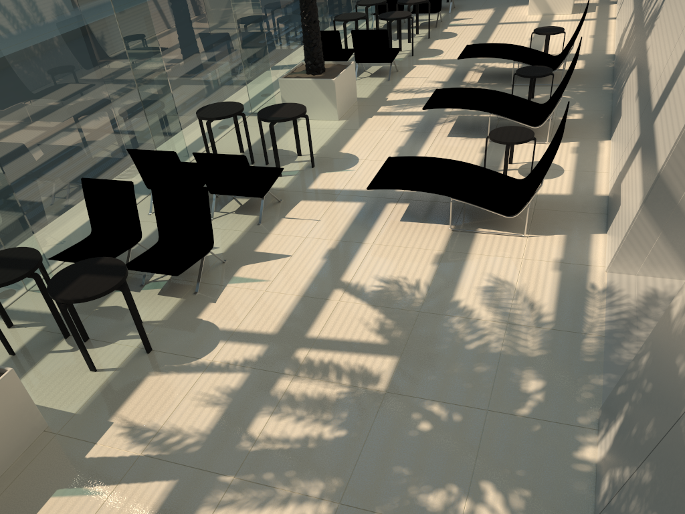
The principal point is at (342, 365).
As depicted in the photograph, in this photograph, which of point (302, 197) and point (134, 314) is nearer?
point (134, 314)

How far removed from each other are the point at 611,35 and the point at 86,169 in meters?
11.0

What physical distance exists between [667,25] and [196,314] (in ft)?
21.1

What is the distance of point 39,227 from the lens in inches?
256

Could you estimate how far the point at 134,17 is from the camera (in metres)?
7.00

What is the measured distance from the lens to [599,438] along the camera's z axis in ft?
13.7

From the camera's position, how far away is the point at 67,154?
672cm

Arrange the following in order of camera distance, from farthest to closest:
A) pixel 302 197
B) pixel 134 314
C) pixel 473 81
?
pixel 473 81 → pixel 302 197 → pixel 134 314

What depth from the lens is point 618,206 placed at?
6188mm

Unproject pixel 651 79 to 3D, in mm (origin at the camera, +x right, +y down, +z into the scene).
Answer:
(3552, -3277, 6696)

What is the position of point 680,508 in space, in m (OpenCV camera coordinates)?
(1.55, 0.65, 2.67)

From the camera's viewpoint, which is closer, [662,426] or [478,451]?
[662,426]

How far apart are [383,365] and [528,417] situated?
1279mm

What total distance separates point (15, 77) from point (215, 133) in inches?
150

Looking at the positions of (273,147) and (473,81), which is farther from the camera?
(473,81)

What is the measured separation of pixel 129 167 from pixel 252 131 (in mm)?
2725

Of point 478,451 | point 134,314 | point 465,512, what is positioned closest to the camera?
point 465,512

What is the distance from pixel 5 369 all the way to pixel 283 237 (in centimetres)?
347

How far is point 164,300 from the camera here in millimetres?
6100

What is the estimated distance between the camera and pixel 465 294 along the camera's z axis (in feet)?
18.7

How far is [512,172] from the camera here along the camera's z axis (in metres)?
7.67

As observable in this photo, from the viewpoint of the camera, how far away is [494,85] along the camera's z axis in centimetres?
1039

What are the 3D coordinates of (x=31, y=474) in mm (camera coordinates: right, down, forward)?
(-2374, 829, 4456)
